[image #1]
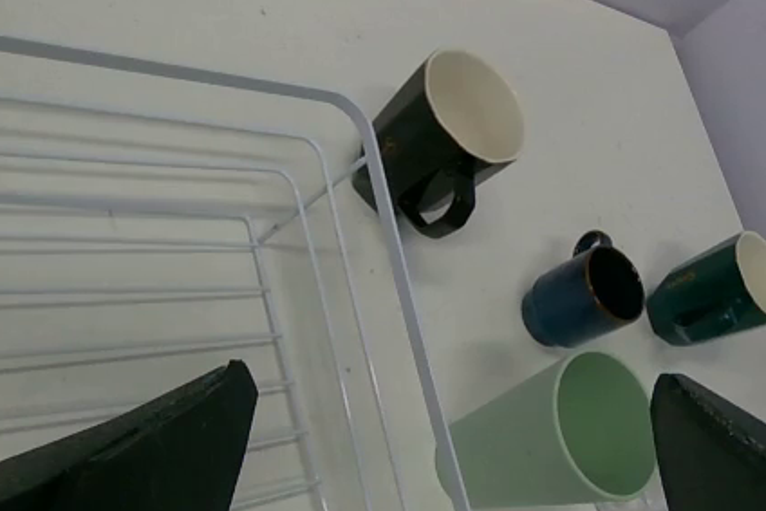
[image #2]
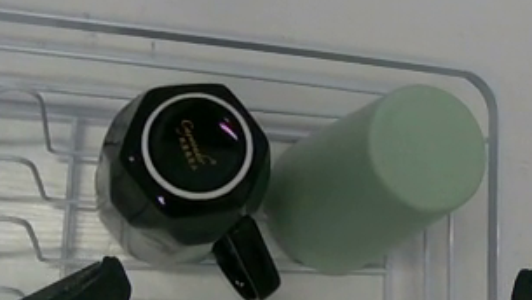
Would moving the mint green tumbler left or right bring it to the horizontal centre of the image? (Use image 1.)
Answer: left
